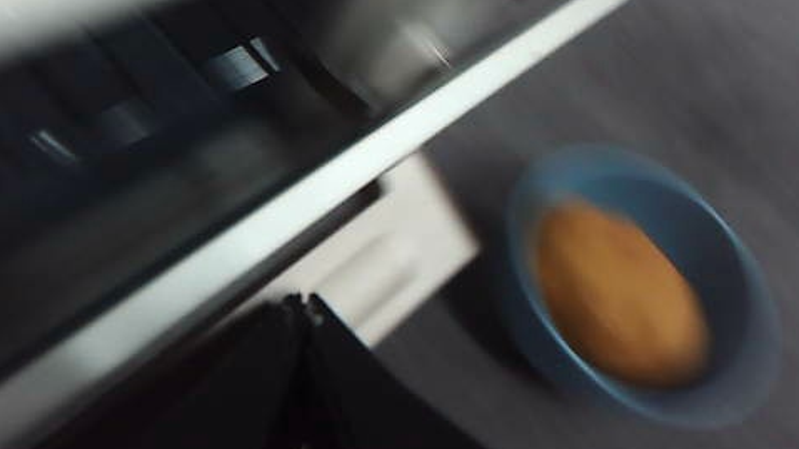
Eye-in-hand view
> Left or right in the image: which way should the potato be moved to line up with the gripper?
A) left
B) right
A) left
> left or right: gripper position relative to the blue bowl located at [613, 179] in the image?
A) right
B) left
B) left
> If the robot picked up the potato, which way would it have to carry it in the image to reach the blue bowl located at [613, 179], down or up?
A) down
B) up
B) up
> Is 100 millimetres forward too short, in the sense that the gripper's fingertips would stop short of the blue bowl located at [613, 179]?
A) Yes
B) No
A) Yes
